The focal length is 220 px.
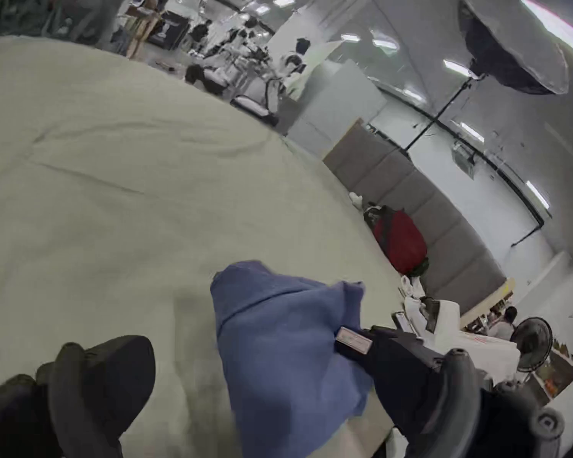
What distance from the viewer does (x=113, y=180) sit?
0.583 feet

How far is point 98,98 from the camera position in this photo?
0.245 meters

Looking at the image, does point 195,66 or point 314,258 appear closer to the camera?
point 314,258

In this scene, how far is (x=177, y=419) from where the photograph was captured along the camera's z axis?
0.089 metres

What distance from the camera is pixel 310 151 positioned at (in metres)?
3.400

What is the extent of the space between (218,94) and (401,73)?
23.640 ft

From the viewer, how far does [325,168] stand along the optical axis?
117.1cm

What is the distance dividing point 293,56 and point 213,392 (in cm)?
319.4

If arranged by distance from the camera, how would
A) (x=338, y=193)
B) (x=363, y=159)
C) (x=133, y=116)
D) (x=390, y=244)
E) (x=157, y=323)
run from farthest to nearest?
(x=363, y=159), (x=338, y=193), (x=390, y=244), (x=133, y=116), (x=157, y=323)

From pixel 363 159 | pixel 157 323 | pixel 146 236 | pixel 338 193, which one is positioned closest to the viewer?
pixel 157 323

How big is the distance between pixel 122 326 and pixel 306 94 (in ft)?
12.299

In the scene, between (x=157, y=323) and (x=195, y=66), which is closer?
(x=157, y=323)

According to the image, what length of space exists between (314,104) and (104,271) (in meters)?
3.363

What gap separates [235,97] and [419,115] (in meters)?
6.449

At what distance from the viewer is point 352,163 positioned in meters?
1.147

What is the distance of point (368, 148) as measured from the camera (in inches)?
43.13

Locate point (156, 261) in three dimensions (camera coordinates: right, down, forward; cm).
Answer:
(-11.0, 2.7, 16.1)

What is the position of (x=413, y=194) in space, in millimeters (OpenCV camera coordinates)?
(584, -162, 887)

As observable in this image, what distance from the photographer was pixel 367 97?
114.06 inches

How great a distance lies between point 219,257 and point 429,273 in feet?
2.870

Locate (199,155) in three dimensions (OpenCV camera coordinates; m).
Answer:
(-0.146, -0.127, 0.340)

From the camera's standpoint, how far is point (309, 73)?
3.224 metres
